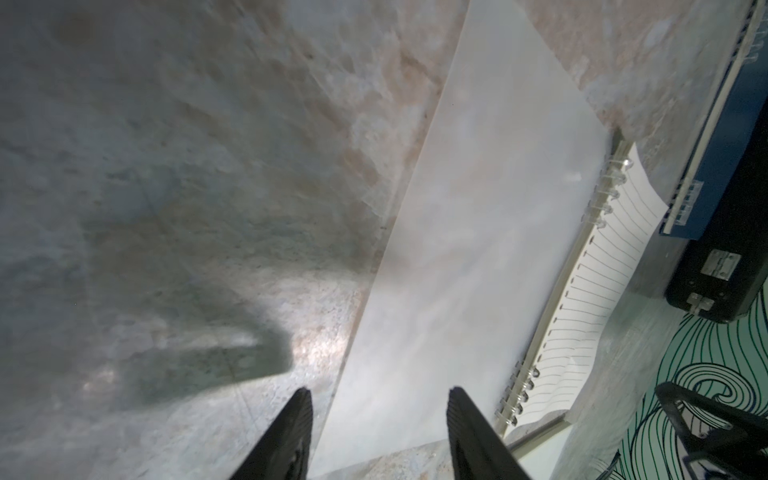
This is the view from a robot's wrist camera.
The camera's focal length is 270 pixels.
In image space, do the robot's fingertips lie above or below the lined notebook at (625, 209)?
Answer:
Below
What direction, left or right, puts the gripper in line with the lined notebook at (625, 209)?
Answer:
Right
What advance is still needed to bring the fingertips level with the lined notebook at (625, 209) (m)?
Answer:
0.144 meters
